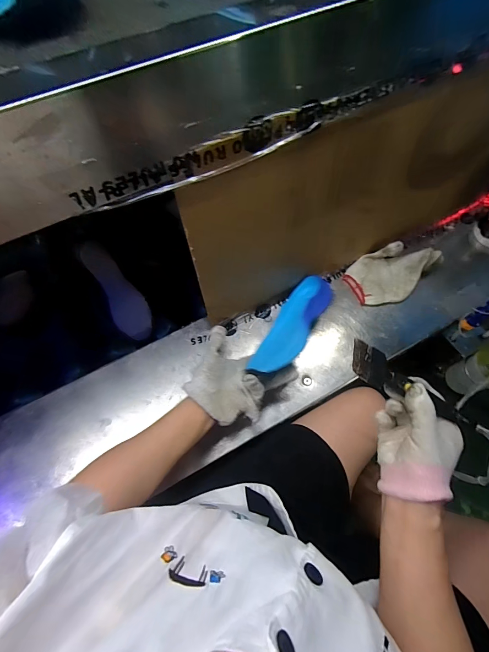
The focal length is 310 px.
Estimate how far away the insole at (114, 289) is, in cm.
61.1
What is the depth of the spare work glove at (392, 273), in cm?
59.7
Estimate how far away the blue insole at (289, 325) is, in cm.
50.8
